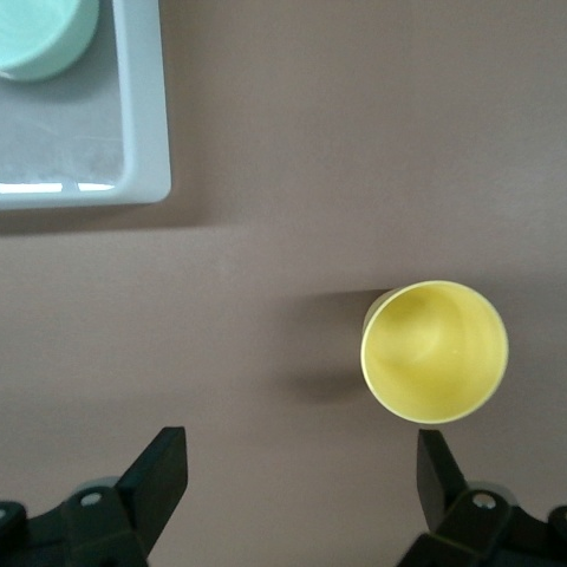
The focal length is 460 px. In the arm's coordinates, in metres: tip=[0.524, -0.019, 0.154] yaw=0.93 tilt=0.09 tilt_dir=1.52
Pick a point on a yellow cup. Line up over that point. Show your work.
Yellow cup: at (434, 352)
Where the gripper would land: (299, 369)
Error right in the image ≈ 0.092 m
Error up in the image ≈ 0.012 m
Image right, in the arm's axes = (cos(yaw), sin(yaw)) = (cos(0.93), sin(0.93)) = (0.598, 0.802)
Image up, in the arm's axes = (-sin(yaw), cos(yaw)) = (-0.802, 0.598)
Move = error right × image right + error up × image up = 0.092 × (0.598, 0.802) + 0.012 × (-0.802, 0.598) = (0.045, 0.081) m
Goal = tip + move = (0.524, -0.019) + (0.045, 0.081) = (0.569, 0.062) m
Distance to move = √(0.045² + 0.081²) = 0.093 m
Lined up before the move (within 0.02 m)? 0.093 ≥ 0.02, so no
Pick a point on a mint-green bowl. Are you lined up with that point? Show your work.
Mint-green bowl: at (20, 36)
Where the gripper would land: (299, 369)
Error right in the image ≈ -0.172 m
Error up in the image ≈ 0.221 m
Image right, in the arm's axes = (cos(yaw), sin(yaw)) = (cos(0.93), sin(0.93)) = (0.598, 0.802)
Image up, in the arm's axes = (-sin(yaw), cos(yaw)) = (-0.802, 0.598)
Move = error right × image right + error up × image up = -0.172 × (0.598, 0.802) + 0.221 × (-0.802, 0.598) = (-0.280, -0.006) m
Goal = tip + move = (0.524, -0.019) + (-0.280, -0.006) = (0.244, -0.025) m
Distance to move = √((-0.280)² + (-0.006)²) = 0.280 m
Lined up (within 0.02 m)? 0.280 ≥ 0.02, so no
